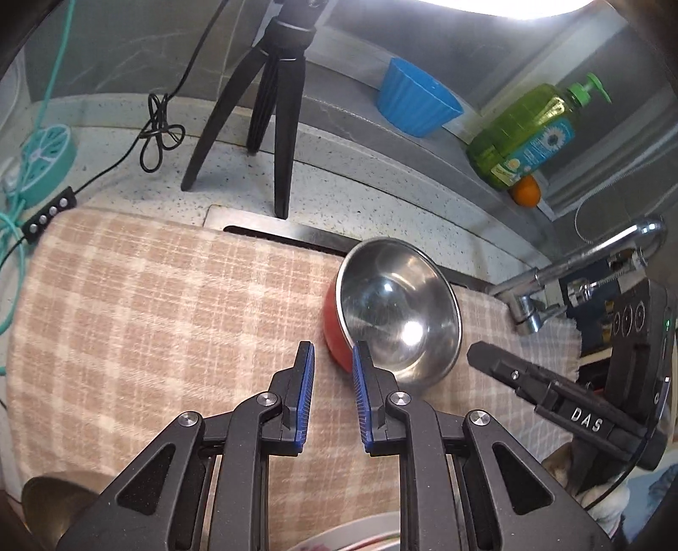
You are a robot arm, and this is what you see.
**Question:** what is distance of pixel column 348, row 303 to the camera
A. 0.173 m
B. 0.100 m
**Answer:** A

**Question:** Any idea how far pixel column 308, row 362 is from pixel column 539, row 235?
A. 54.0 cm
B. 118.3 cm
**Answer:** A

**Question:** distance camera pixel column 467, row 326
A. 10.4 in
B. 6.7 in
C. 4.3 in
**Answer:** A

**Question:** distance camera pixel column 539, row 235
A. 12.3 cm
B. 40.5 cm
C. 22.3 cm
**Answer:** B

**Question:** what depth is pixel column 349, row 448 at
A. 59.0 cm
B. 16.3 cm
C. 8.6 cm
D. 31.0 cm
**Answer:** B

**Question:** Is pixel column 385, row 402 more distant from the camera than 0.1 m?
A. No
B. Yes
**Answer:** A

